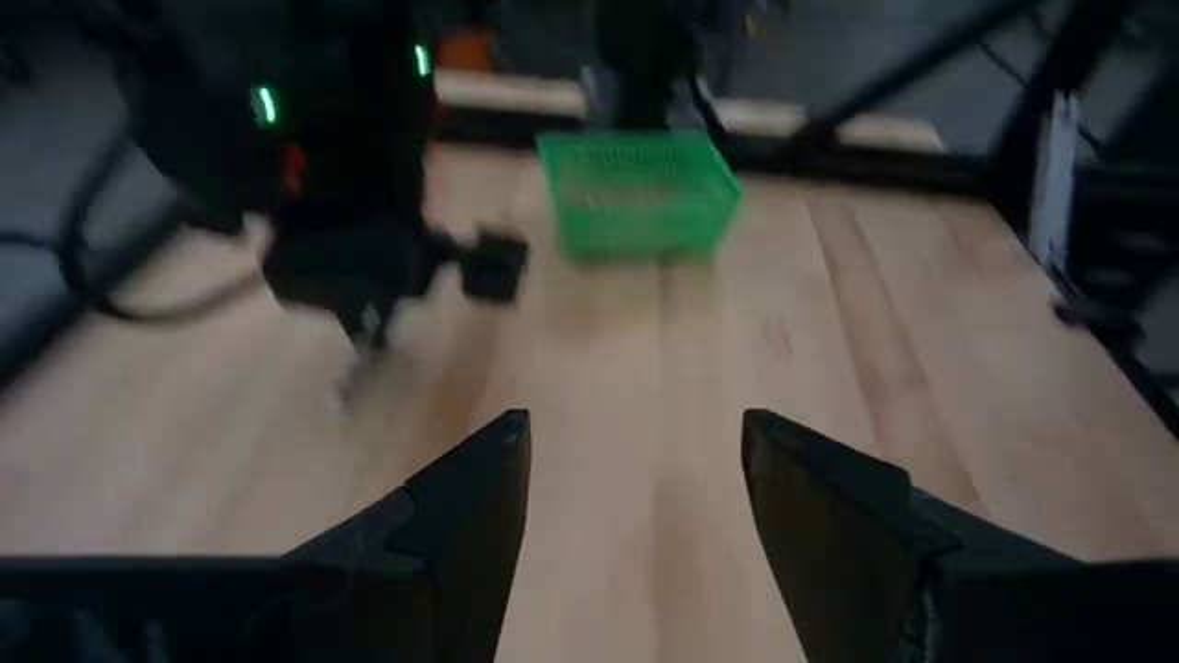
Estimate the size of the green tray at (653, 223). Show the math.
Actual size ~ 16.8 cm
Opposite edges: (552, 197), (742, 193)
Apparent size = sqrt((742 - 552)**2 + (197 - 193)**2) = 190 px
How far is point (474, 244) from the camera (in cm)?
35.3
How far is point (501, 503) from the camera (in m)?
0.08
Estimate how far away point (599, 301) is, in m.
0.45
